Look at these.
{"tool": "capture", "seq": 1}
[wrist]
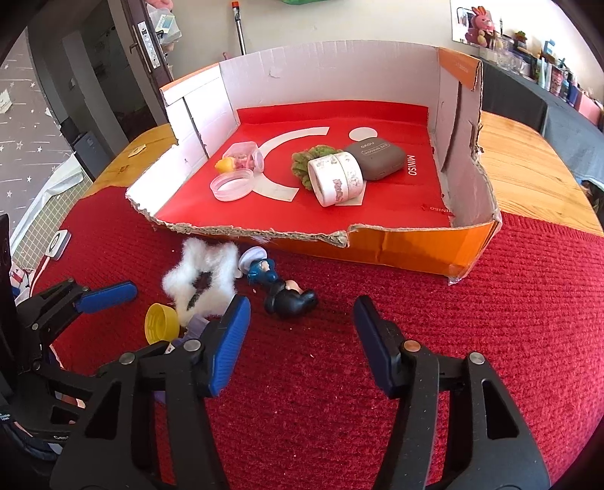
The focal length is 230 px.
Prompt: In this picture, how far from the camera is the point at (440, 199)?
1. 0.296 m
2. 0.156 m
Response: 2

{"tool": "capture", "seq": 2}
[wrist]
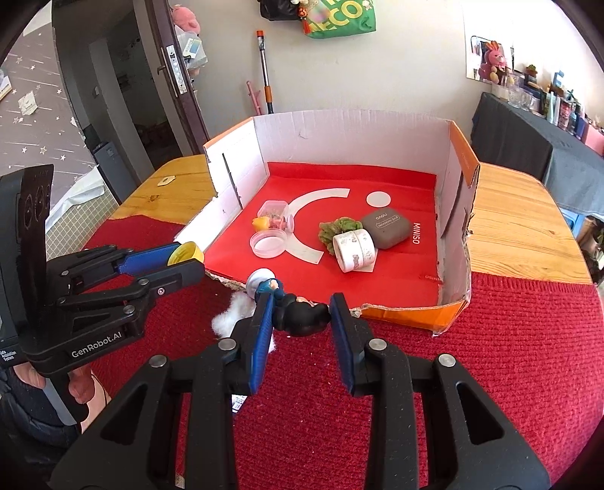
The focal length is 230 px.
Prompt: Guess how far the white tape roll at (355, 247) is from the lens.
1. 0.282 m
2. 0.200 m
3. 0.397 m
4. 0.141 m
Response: 2

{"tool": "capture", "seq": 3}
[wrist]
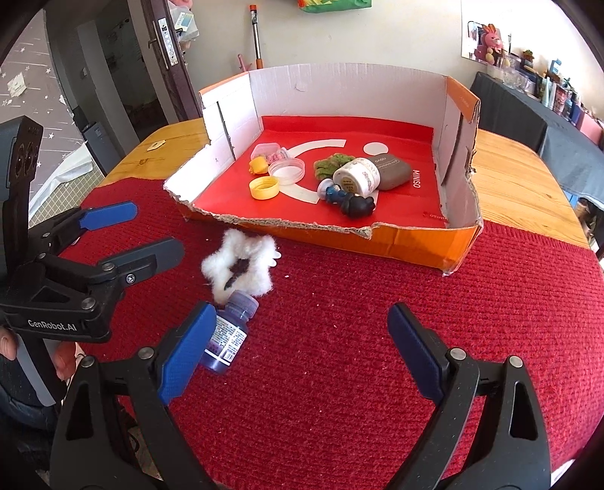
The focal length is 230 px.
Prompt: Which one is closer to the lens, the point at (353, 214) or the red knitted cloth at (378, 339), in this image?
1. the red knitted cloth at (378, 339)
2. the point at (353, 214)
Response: 1

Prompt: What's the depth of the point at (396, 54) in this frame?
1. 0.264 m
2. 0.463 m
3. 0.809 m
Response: 3

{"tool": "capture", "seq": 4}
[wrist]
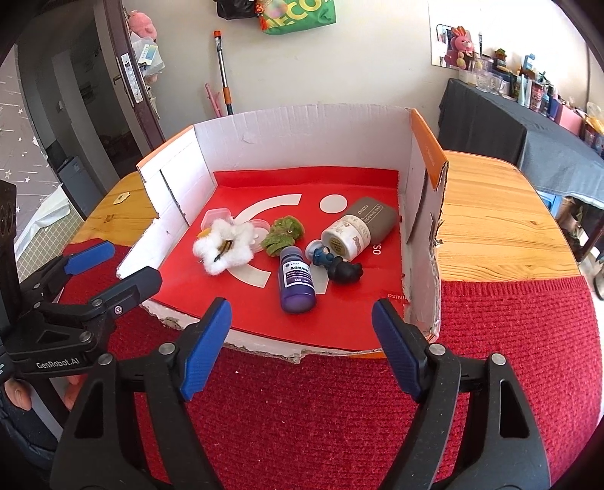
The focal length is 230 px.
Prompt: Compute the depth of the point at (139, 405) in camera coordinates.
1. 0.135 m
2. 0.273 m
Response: 1

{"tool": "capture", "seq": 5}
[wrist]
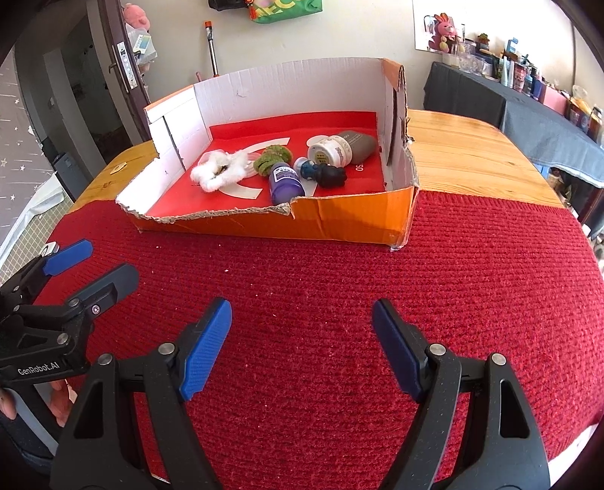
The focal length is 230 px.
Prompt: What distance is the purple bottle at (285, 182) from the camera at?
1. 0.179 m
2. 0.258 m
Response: 1

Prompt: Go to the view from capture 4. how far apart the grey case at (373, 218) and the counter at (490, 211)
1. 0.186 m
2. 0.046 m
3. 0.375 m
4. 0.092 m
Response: 1

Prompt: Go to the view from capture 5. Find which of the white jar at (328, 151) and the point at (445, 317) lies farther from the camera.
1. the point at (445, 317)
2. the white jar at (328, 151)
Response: 2

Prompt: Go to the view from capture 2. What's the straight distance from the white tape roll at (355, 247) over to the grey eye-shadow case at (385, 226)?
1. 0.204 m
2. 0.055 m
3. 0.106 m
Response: 2

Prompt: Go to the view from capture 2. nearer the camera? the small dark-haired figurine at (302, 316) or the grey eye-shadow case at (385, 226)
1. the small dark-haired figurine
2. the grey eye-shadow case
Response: 1

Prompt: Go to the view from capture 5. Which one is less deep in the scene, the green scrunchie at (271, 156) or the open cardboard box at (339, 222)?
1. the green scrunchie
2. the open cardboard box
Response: 2

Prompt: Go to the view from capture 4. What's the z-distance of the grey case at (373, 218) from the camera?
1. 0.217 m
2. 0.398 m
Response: 1

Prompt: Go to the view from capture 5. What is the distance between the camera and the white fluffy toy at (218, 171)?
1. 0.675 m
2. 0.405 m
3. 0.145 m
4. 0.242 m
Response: 4

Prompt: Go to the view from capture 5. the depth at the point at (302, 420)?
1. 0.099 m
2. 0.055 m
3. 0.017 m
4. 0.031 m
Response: 1

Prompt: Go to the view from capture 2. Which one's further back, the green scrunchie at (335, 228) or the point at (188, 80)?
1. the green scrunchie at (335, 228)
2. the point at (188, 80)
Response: 2

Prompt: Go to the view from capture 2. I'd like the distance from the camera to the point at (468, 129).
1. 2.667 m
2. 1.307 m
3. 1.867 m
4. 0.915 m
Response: 4

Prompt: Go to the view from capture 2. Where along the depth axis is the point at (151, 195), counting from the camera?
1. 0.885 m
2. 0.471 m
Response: 2

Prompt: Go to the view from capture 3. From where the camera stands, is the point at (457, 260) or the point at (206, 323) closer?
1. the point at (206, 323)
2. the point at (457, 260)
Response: 1

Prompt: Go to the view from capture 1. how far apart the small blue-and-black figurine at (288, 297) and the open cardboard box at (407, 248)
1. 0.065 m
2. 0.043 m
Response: 1

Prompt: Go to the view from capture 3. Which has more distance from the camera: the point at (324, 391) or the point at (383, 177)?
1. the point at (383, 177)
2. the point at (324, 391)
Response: 1

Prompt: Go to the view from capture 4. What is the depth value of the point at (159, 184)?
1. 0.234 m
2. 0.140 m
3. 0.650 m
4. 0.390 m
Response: 1

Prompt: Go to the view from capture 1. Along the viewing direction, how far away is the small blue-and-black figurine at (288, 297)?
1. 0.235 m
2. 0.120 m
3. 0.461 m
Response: 2

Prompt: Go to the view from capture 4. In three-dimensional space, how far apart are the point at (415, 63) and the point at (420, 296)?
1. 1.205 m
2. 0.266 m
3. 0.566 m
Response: 1

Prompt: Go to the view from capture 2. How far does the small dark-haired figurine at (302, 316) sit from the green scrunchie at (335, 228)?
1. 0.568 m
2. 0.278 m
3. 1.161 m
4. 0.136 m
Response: 4

